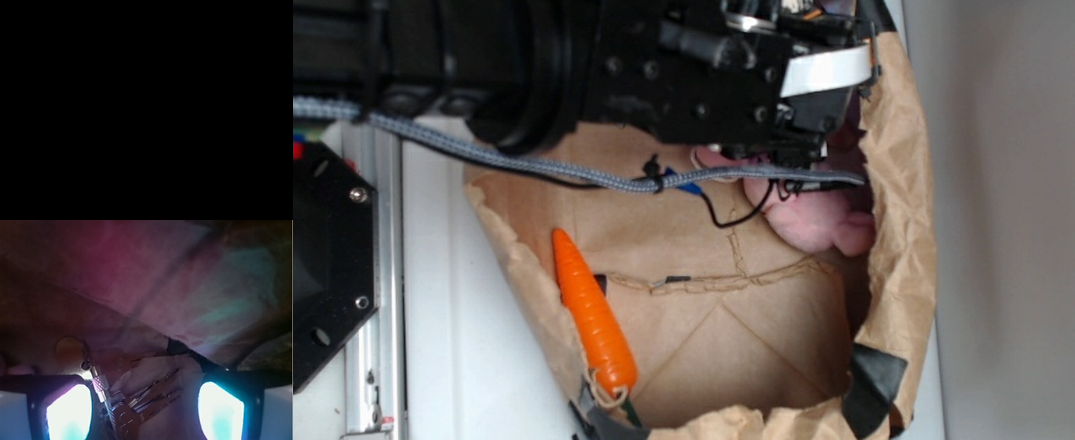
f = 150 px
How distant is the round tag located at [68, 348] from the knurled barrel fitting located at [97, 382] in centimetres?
2.8 cm
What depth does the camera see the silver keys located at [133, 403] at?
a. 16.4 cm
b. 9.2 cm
b
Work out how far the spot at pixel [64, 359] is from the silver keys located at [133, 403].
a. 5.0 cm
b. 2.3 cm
a
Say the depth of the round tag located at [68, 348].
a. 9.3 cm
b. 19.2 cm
a
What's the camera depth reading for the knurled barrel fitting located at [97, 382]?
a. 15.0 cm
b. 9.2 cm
b
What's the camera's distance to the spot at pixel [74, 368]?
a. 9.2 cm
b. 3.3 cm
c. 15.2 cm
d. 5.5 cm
a
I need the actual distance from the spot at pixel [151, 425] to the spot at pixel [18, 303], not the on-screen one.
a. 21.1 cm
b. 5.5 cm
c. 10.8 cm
c
